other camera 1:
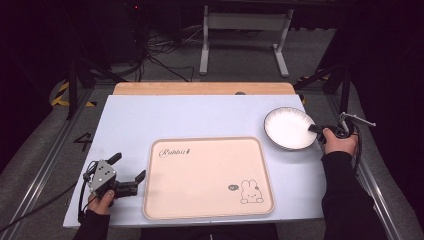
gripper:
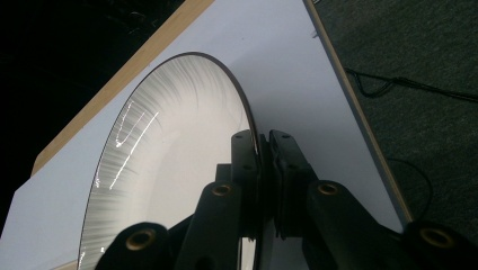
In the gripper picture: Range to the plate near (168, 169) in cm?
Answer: about 19.7 centimetres
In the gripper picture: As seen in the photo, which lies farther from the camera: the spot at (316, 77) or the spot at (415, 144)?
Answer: the spot at (415, 144)
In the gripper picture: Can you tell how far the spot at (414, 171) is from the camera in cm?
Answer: about 68.2 centimetres
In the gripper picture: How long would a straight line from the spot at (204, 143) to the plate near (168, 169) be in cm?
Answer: about 4.4 centimetres
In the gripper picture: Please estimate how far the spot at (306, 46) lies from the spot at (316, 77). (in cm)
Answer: about 2.7 centimetres
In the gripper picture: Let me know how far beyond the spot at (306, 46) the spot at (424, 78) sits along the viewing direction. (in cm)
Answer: about 56.7 centimetres
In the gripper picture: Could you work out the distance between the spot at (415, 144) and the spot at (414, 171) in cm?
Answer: about 7.9 centimetres
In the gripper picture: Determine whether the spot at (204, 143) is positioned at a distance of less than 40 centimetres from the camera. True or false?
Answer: true
